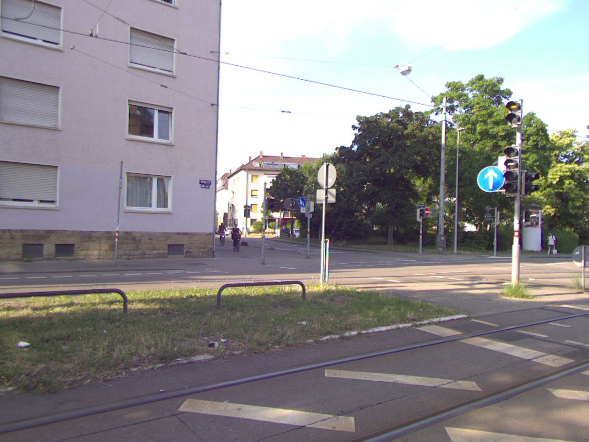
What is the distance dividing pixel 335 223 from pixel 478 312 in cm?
3559

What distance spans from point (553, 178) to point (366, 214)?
17982mm

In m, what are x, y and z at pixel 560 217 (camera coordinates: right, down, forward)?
(26.07, -0.35, 45.22)

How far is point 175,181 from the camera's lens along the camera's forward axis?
1854cm

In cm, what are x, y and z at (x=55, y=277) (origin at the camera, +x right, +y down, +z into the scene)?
(-626, 142, 1077)

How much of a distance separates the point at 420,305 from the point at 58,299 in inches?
252

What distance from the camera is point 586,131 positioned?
45.1 m

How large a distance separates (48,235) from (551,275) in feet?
58.8

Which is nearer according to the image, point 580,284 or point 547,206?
point 580,284

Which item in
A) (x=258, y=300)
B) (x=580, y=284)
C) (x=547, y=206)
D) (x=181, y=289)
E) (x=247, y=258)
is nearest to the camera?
(x=258, y=300)

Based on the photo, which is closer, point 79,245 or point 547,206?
point 79,245

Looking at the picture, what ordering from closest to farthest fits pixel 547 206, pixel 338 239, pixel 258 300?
pixel 258 300 → pixel 338 239 → pixel 547 206

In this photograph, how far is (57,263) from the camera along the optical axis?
1390 cm

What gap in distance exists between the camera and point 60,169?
15604 mm

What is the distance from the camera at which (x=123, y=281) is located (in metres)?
10.3

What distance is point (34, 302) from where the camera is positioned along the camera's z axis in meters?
6.98

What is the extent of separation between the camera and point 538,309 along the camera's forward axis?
8769 mm

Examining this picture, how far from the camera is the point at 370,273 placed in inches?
563

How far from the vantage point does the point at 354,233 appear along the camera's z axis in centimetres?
4328

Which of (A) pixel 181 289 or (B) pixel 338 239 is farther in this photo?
(B) pixel 338 239

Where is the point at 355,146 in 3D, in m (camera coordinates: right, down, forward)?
(5.10, -6.15, 37.56)

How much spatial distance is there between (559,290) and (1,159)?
17.7 meters

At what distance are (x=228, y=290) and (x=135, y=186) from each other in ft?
36.6
